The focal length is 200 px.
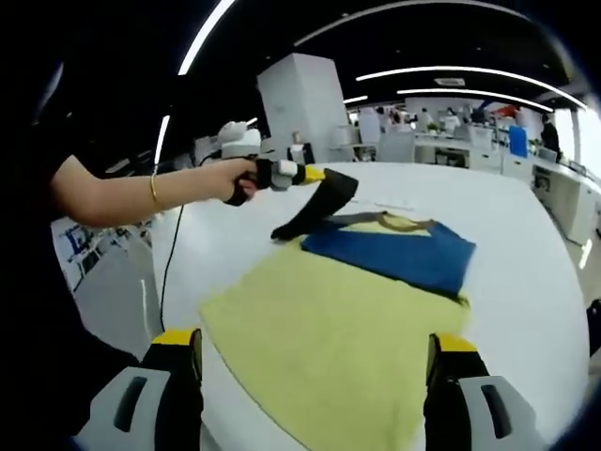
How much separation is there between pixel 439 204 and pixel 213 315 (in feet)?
1.88

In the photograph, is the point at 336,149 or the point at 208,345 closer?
the point at 208,345

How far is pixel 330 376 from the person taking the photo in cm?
17.1

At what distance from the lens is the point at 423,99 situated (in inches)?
180.02

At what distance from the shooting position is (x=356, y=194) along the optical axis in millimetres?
623

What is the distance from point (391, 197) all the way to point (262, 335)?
1.637ft

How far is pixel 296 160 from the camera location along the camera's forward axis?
1346 millimetres

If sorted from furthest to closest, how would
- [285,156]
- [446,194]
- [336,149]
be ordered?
[285,156]
[336,149]
[446,194]

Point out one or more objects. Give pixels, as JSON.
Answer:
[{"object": "thin gold bracelet", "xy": [154, 194]}]

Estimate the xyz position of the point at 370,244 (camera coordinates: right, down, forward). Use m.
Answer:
(0.108, 0.005, 0.351)

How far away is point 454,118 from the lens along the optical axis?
12.190ft

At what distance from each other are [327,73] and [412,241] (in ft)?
12.07

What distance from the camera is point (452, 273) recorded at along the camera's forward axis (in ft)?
0.77

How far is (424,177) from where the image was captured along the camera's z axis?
0.68m

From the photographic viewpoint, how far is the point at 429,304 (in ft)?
0.70

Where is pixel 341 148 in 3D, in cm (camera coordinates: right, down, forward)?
(45.8, -140.2, 275.4)

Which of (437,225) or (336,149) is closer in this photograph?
(437,225)

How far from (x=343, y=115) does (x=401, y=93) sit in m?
4.26
